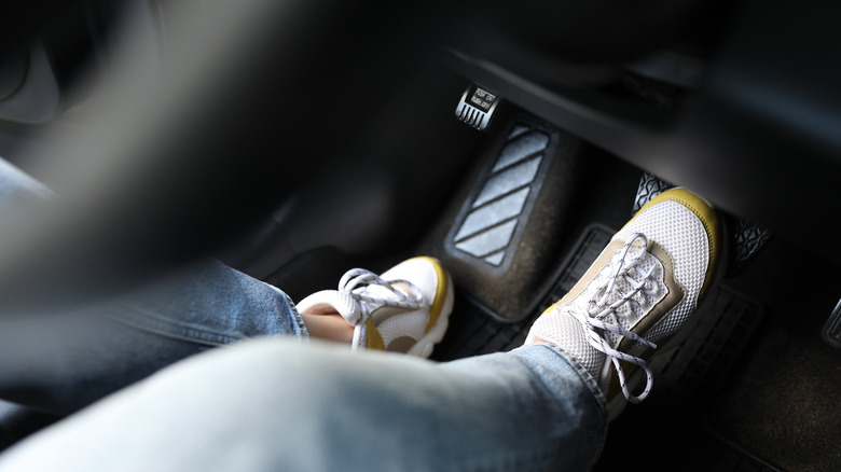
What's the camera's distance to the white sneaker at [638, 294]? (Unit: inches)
34.1 inches
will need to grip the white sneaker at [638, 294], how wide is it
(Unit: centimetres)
11.3 centimetres
